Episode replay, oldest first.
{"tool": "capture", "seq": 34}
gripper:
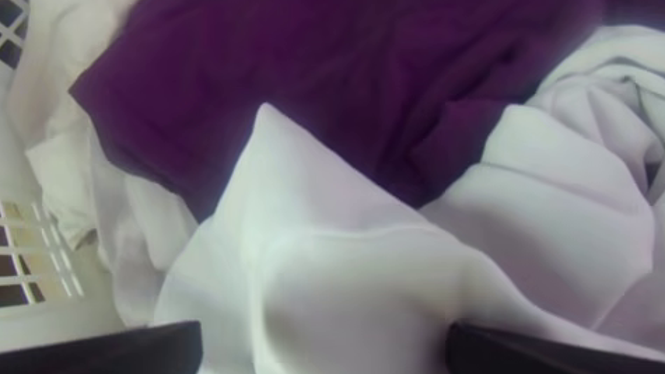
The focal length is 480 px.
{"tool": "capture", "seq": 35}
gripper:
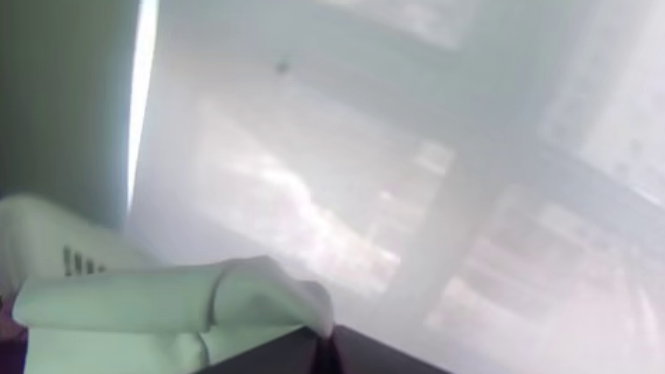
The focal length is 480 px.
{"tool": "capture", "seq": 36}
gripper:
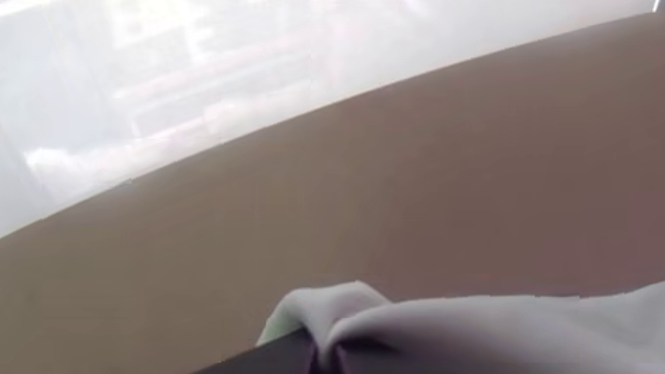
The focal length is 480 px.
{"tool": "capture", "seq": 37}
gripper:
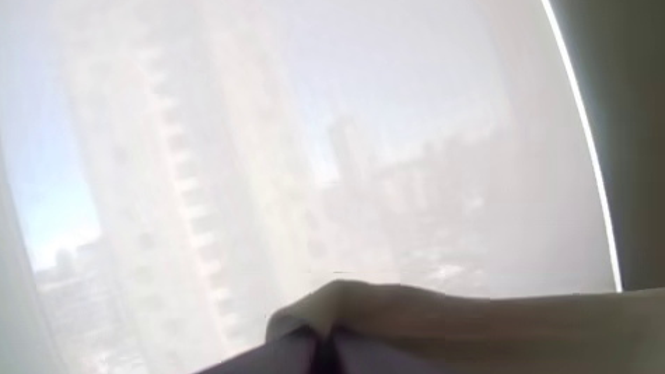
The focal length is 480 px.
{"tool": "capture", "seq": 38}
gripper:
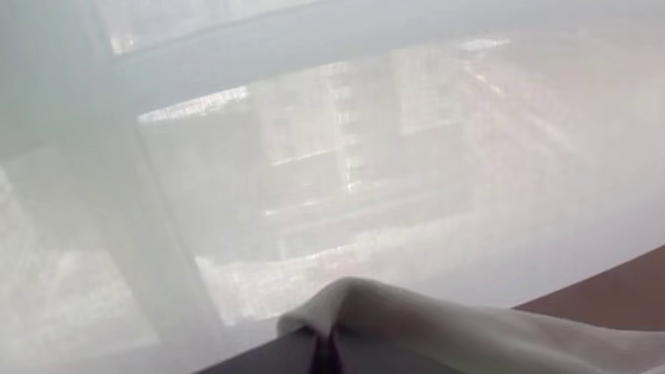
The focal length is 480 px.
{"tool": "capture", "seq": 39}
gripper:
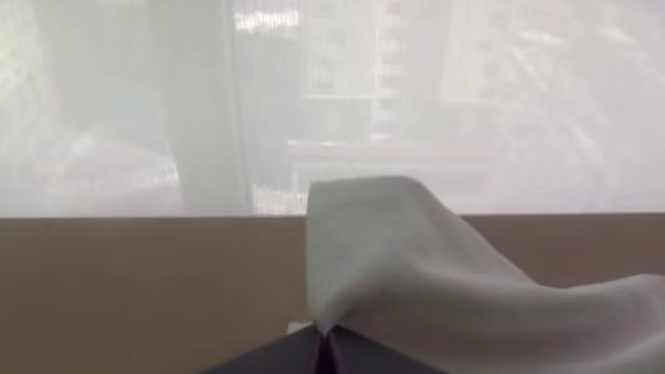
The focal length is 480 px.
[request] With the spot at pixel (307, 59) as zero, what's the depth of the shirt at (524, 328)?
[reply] -28.4 centimetres.
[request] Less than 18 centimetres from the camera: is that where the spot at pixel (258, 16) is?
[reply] No.
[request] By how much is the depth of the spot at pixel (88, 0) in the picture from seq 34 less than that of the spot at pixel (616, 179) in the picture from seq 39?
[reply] 33.3 centimetres.
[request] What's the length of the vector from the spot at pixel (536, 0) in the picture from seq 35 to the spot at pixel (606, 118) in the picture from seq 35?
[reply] 17.1 centimetres.
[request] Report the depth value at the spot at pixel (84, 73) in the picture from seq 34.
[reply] 22.7 centimetres.
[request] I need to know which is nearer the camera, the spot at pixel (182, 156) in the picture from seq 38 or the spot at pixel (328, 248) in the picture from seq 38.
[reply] The spot at pixel (182, 156) in the picture from seq 38.
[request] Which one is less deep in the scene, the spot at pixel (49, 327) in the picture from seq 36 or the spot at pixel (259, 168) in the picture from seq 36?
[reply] The spot at pixel (49, 327) in the picture from seq 36.
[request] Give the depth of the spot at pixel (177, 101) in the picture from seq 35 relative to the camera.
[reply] 75.5 centimetres.
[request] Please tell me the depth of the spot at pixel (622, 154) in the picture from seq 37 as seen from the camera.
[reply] 113.6 centimetres.
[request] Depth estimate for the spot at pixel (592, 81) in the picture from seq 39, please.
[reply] 48.4 centimetres.
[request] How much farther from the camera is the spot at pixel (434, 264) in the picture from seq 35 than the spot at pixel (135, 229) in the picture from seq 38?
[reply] 22.5 centimetres.
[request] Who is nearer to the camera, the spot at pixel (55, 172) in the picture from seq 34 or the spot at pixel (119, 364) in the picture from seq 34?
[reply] The spot at pixel (119, 364) in the picture from seq 34.
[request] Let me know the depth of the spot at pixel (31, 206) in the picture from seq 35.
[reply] 55.9 centimetres.
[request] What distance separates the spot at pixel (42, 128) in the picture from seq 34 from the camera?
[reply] 26.2 centimetres.
